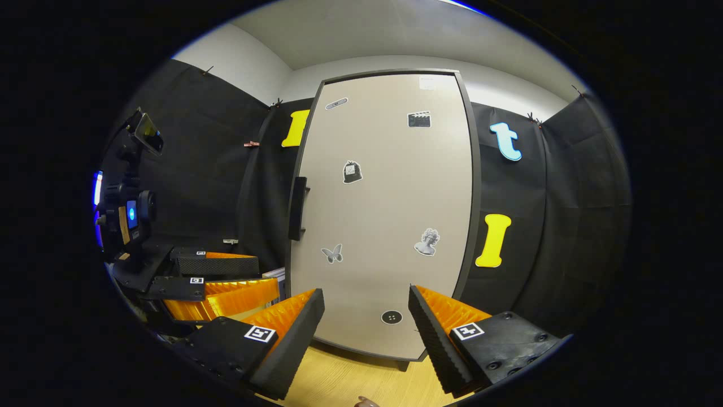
how much further back is the spot at <225, 168> compared to the spot at <353, 304>
Use a full sentence.
How much farther the spot at <225, 168> is than the spot at <353, 304> from the camera: 52cm.
the spot at <470, 224> further from lens than the spot at <420, 98>
no
Could you check if the spot at <459, 316> is closer to the camera than 3.5cm?
no
Which is the far one, the spot at <397, 242> or the spot at <245, 242>? Use a full sentence.
In terms of distance to the camera, between the spot at <397, 242> and the spot at <245, 242> the larger belongs to the spot at <245, 242>.
